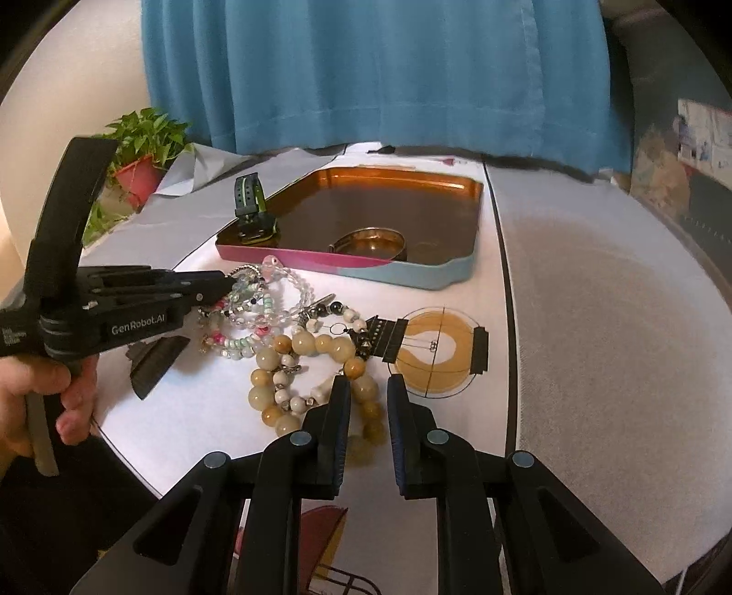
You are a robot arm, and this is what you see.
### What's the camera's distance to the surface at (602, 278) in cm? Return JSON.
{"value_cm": 18.0}

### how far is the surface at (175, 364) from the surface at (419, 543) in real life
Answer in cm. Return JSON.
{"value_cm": 17.2}

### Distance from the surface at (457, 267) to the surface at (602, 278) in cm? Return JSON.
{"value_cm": 14.5}

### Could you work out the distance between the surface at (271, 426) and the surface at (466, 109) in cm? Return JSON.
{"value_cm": 57.2}

